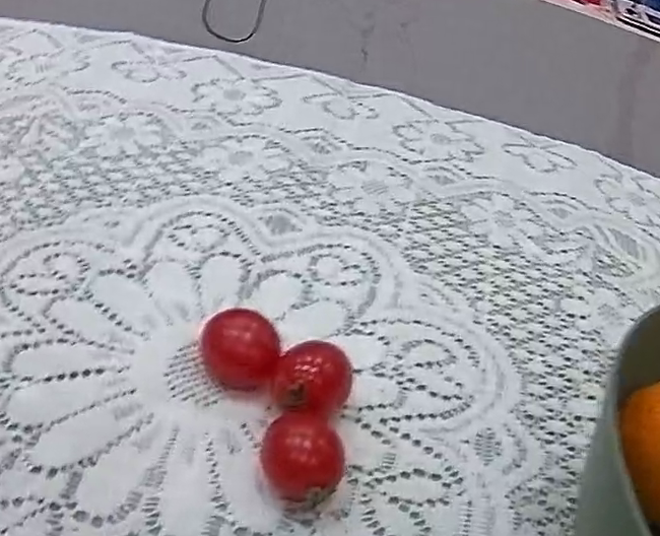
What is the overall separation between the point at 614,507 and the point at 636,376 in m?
0.07

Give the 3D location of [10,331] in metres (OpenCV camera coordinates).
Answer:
(-0.130, 0.023, 0.291)

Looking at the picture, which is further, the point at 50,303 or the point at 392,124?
the point at 392,124

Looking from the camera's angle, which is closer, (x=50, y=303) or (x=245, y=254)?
(x=50, y=303)

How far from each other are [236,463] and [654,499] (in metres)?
0.14

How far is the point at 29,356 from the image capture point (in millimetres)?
282

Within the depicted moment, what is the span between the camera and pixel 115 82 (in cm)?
50.3

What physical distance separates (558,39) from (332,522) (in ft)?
4.67

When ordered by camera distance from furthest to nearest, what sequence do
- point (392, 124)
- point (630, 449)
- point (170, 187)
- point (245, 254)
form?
point (392, 124) > point (170, 187) > point (245, 254) > point (630, 449)

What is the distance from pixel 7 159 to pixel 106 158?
0.186 feet

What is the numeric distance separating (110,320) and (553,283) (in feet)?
0.74

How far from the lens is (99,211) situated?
37.2cm

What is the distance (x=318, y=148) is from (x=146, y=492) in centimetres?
26.9

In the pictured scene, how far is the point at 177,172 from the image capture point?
16.39 inches

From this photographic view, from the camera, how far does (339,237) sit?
15.21 inches

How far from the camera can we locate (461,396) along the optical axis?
30.6 cm

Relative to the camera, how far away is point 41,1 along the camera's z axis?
5.478 feet

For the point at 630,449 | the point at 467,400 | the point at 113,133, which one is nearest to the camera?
the point at 630,449

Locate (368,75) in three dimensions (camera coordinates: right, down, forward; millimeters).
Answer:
(84, -416, 1608)

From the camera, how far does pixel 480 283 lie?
37.6 centimetres

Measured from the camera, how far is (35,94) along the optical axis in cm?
47.0

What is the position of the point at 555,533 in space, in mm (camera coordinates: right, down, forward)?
(83, 93, 254)

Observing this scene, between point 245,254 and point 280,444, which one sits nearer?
point 280,444
